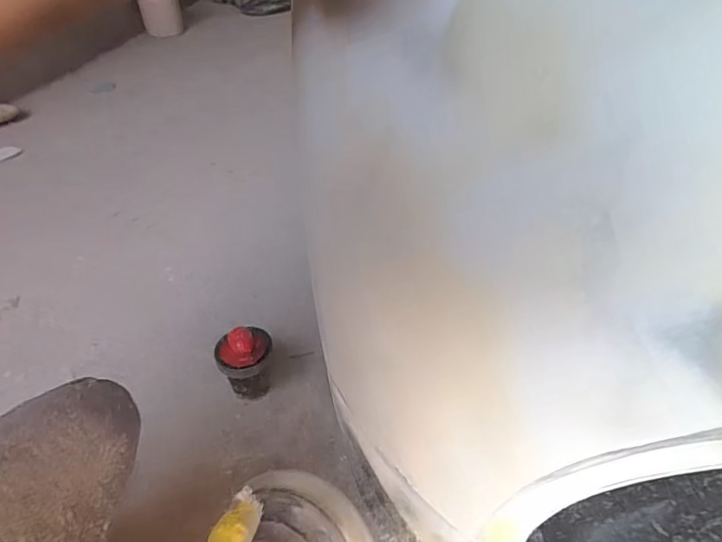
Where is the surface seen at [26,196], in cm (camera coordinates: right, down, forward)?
(-106.1, -23.4, 150.8)

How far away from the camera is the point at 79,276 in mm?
1161

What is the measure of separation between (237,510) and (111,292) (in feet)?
3.282

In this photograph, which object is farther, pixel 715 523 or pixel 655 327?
pixel 715 523

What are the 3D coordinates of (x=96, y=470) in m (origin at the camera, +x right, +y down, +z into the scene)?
(-0.229, 0.173, 0.413)

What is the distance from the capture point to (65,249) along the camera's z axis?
125.8cm

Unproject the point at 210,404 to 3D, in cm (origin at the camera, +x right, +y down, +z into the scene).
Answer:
(-28.4, 25.3, 90.6)

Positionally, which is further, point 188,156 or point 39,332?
point 188,156

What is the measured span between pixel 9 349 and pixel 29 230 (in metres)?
0.538

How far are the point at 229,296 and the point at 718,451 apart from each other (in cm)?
107.1

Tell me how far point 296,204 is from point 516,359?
151.2 cm

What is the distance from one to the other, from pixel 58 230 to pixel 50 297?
347mm

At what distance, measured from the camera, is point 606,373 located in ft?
0.461

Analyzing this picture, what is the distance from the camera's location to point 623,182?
4.81 inches

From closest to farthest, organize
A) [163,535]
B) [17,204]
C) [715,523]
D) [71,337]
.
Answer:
[715,523] < [163,535] < [71,337] < [17,204]

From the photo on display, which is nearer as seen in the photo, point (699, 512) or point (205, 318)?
point (699, 512)

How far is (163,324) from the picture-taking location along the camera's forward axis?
1049 mm

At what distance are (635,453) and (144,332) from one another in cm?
104.0

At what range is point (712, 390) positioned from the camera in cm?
12.7

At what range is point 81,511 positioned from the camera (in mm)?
397

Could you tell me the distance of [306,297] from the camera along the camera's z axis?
1054 mm

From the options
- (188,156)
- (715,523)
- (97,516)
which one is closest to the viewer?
(715,523)

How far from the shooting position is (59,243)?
4.271ft
